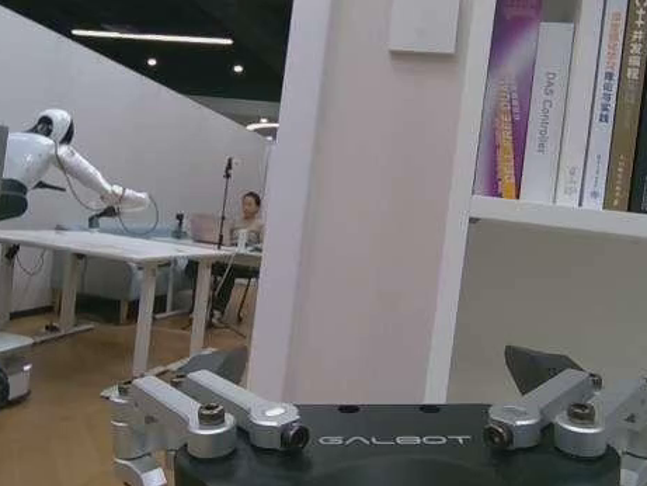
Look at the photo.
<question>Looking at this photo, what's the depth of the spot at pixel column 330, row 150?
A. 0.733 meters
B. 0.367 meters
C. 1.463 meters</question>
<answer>A. 0.733 meters</answer>
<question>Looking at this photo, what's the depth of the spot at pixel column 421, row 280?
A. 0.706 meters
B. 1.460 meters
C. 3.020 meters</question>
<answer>A. 0.706 meters</answer>
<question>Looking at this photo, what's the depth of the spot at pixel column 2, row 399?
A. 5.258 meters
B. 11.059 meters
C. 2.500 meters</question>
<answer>C. 2.500 meters</answer>
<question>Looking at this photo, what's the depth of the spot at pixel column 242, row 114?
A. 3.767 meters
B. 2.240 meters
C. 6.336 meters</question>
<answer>C. 6.336 meters</answer>
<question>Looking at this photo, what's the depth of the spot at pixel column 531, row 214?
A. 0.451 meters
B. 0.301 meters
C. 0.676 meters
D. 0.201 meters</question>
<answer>A. 0.451 meters</answer>
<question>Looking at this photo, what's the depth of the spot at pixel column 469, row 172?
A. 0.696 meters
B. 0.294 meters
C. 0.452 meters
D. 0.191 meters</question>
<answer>C. 0.452 meters</answer>
